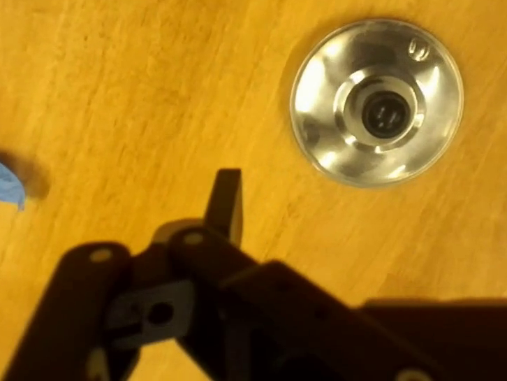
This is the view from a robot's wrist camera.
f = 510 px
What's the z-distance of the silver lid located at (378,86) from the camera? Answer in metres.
Approximately 0.268 m
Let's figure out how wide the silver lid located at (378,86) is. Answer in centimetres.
Approximately 9.4 cm
